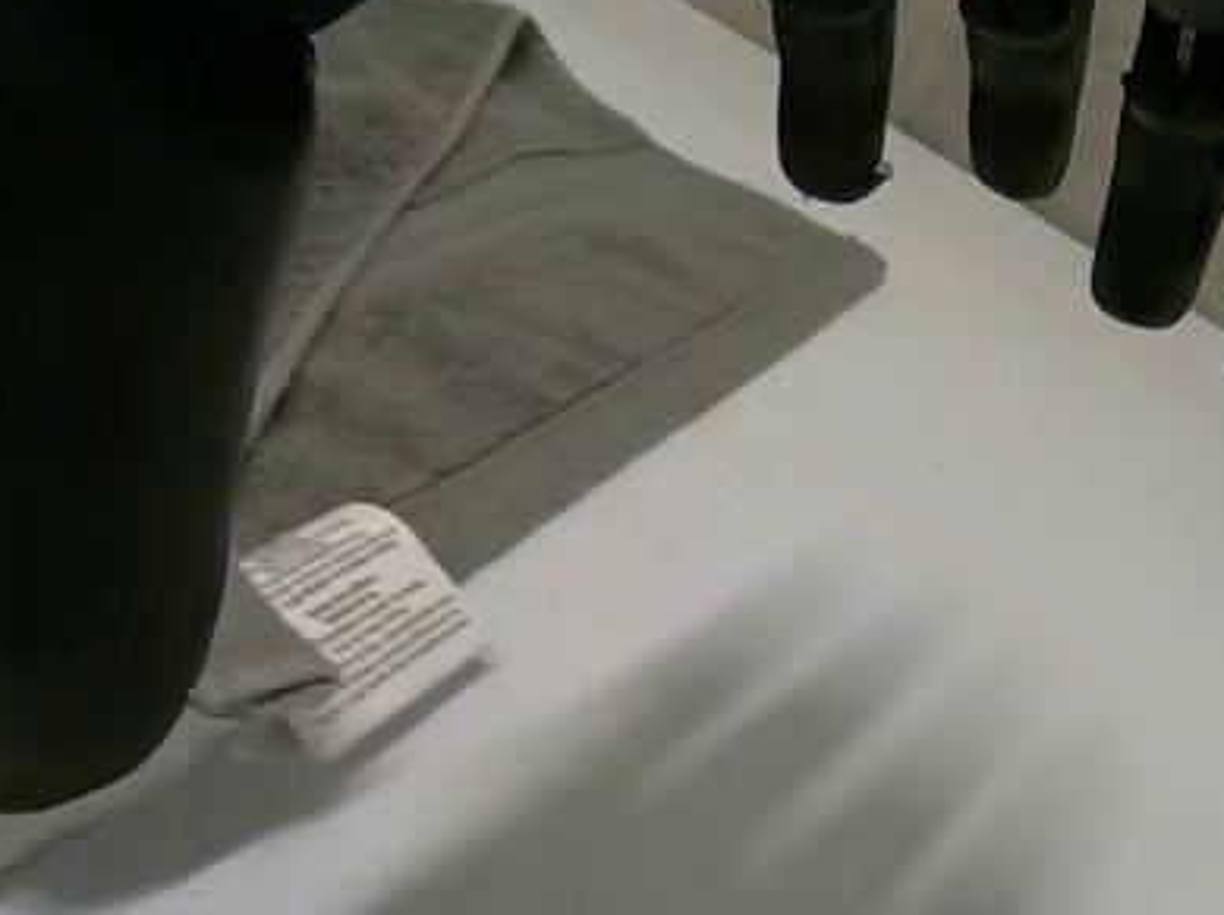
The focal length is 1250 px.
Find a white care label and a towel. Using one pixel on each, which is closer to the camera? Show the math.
White care label: pixel (357, 583), depth ≈ 21.2 cm
Towel: pixel (517, 293), depth ≈ 33.6 cm
Comparison: 21.2 < 33.6
Closer: white care label
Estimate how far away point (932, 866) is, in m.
0.238
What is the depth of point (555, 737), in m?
0.224
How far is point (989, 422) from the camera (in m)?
0.412
